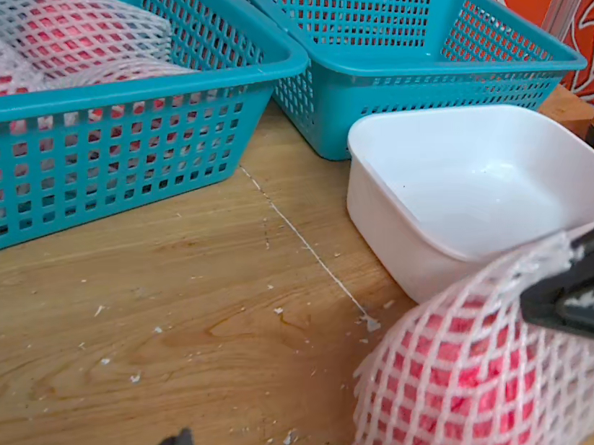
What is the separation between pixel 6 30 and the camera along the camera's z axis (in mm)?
406

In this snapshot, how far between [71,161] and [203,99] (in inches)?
2.93

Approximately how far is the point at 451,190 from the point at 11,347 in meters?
0.317

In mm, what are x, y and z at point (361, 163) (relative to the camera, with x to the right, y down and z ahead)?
(45, -38, 325)

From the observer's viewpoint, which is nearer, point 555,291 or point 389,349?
point 555,291

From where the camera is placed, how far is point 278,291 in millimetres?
325

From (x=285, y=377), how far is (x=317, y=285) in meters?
0.067

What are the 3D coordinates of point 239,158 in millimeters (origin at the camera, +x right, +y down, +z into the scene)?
(-38, -46, 381)

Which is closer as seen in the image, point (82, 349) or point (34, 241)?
point (82, 349)

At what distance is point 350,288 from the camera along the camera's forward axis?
1.090 ft

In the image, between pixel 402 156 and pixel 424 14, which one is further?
pixel 424 14

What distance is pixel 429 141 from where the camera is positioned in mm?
413

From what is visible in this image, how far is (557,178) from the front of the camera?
0.436 m

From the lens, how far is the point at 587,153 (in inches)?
16.01

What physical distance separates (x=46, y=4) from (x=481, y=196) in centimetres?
36.7

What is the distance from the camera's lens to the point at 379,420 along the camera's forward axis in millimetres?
188

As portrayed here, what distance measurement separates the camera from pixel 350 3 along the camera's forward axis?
1.921ft

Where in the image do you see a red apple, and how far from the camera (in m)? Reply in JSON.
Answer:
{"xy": [477, 373], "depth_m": 0.165}
